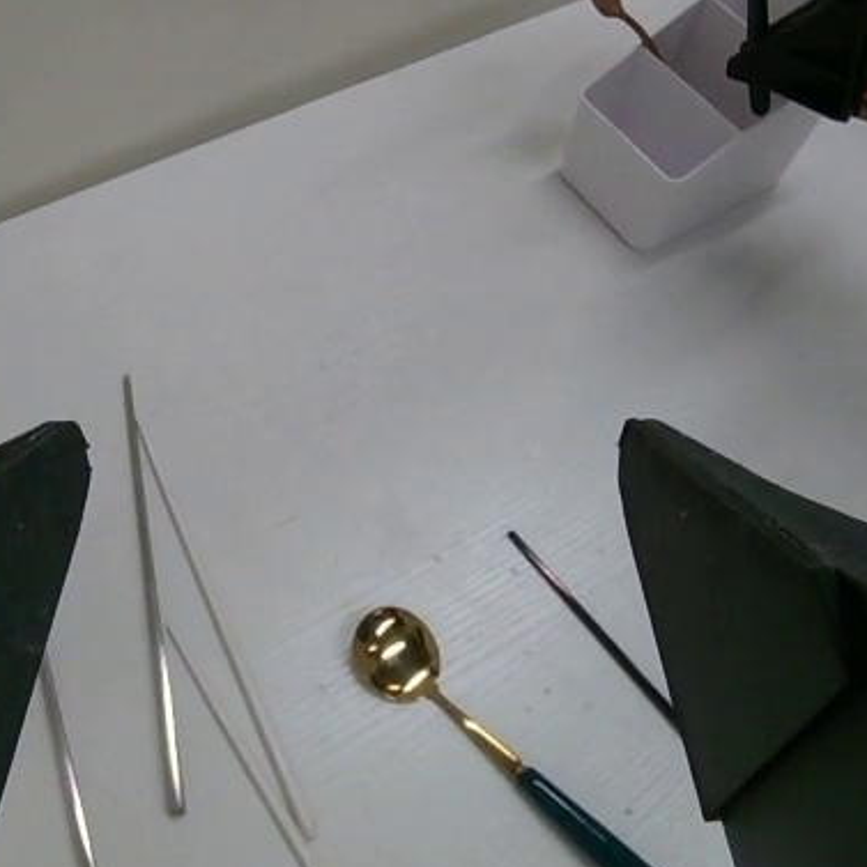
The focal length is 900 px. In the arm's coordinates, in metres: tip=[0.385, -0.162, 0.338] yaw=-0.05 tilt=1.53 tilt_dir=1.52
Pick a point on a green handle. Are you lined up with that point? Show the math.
Green handle: at (582, 829)
Going straight down, the gripper lands at: (323, 797)
Offset right in the picture ≈ 0.118 m
Offset up in the picture ≈ -0.013 m
Picture right, in the arm's axes = (cos(yaw), sin(yaw)) = (cos(-0.05), sin(-0.05)) = (0.999, -0.050)
Picture up, in the arm's axes = (-sin(yaw), cos(yaw)) = (0.050, 0.999)
Move = offset right × picture right + offset up × picture up = 0.118 × (0.999, -0.050) + (-0.013) × (0.050, 0.999) = (0.117, -0.019) m
New position = tip + move = (0.385, -0.162) + (0.117, -0.019) = (0.502, -0.181) m
Length of the move = √(0.117² + (-0.019)²) = 0.119 m
Lined up (within 0.02 m)? 0.119 ≥ 0.02, so no
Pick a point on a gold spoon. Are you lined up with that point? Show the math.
Gold spoon: at (399, 656)
Going straight down, the gripper lands at: (323, 797)
Offset right in the picture ≈ 0.035 m
Offset up in the picture ≈ 0.062 m
Picture right, in the arm's axes = (cos(yaw), sin(yaw)) = (cos(-0.05), sin(-0.05)) = (0.999, -0.050)
Picture up, in the arm's axes = (-sin(yaw), cos(yaw)) = (0.050, 0.999)
Move = offset right × picture right + offset up × picture up = 0.035 × (0.999, -0.050) + 0.062 × (0.050, 0.999) = (0.038, 0.060) m
New position = tip + move = (0.385, -0.162) + (0.038, 0.060) = (0.423, -0.102) m
Length of the move = √(0.038² + 0.060²) = 0.071 m
Lined up (within 0.02 m)? 0.071 ≥ 0.02, so no
